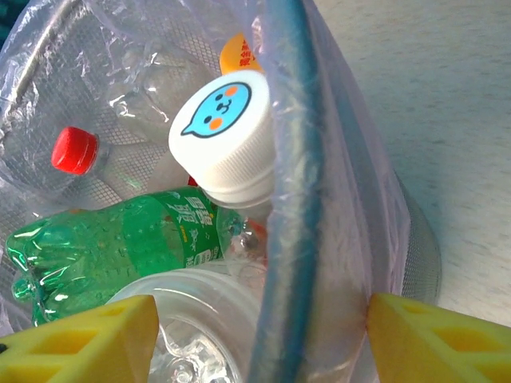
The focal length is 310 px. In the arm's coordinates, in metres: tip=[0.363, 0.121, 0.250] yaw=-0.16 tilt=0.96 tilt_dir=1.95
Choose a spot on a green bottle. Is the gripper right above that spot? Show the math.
Green bottle: pixel (104, 239)
Going straight down, the gripper lands at: (423, 301)
Offset right in the picture ≈ -0.088 m
Offset up in the picture ≈ 0.030 m
Picture right, in the arm's axes = (cos(yaw), sin(yaw)) = (cos(-0.16), sin(-0.16)) = (0.987, -0.159)
Picture up, in the arm's axes = (-sin(yaw), cos(yaw)) = (0.159, 0.987)
Move = offset right × picture right + offset up × picture up = -0.088 × (0.987, -0.159) + 0.030 × (0.159, 0.987) = (-0.082, 0.044) m
New position = tip + move = (0.363, 0.121) + (-0.082, 0.044) = (0.281, 0.165) m
Distance to move = √((-0.082)² + 0.044²) = 0.093 m
Lined up (within 0.02 m)? 0.093 ≥ 0.02, so no
